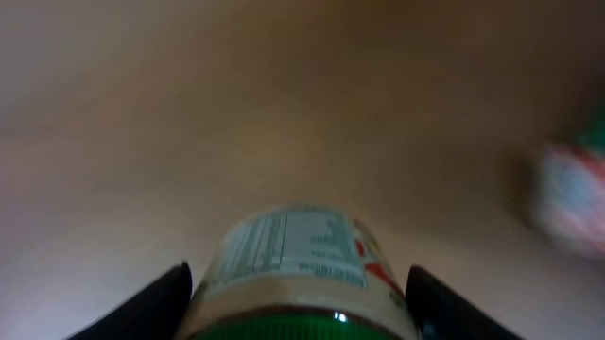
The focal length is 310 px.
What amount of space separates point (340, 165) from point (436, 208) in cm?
8.2

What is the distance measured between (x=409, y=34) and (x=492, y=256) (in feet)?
0.658

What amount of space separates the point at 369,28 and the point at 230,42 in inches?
5.17

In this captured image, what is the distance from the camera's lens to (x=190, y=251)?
247mm

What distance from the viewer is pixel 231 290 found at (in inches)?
2.87

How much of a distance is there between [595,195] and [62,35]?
47.1cm

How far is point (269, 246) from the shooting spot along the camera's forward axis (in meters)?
0.083

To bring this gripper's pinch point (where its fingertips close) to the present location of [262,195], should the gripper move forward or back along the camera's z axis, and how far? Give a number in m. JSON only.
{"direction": "forward", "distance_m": 0.159}

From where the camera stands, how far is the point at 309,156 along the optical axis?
258mm

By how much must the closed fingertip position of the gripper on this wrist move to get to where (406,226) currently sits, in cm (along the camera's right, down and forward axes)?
(8.4, 1.0, 14.4)

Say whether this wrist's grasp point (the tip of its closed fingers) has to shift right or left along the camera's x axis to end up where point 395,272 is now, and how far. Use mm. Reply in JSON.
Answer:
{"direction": "right", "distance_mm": 73}

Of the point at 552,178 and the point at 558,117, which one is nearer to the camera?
the point at 552,178

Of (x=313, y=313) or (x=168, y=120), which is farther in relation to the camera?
(x=168, y=120)

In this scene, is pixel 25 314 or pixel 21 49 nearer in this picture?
pixel 25 314

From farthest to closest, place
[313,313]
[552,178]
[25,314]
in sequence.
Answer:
[25,314] > [552,178] > [313,313]

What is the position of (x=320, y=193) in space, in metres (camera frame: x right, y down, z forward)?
(0.017, 0.020, 0.250)

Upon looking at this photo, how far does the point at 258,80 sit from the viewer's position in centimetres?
27.9

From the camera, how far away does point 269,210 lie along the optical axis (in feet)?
0.820

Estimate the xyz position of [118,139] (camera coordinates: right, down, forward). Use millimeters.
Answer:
(-164, -27, 276)

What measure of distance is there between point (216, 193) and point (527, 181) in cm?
25.0

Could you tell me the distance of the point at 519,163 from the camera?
24.3 centimetres

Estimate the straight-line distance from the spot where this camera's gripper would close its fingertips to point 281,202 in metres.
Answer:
0.157

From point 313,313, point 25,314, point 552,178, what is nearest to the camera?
point 313,313

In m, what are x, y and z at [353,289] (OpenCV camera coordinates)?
(0.012, 0.028, 0.071)

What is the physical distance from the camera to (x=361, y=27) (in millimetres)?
284

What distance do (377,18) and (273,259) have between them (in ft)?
0.907

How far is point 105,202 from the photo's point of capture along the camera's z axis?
26.3 centimetres
